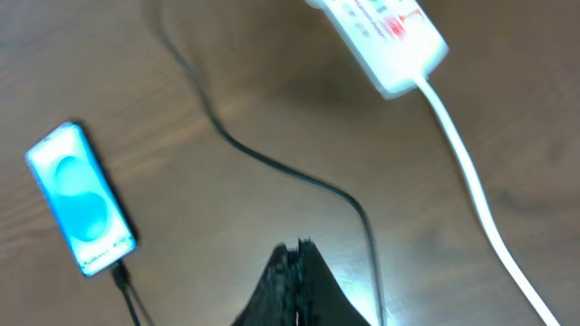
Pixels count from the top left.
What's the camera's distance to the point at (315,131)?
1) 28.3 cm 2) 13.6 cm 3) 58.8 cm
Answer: 1
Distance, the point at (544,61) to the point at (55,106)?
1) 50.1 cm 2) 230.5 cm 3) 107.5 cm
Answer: 1
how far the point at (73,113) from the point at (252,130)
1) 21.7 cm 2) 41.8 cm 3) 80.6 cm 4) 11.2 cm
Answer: 1
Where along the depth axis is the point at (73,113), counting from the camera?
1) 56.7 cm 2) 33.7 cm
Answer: 2
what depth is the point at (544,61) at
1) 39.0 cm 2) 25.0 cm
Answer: 2
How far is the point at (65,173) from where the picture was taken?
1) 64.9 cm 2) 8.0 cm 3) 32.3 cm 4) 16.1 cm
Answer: 3
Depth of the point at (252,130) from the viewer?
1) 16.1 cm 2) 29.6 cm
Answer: 2
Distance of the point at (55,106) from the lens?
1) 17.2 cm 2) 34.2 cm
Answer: 2
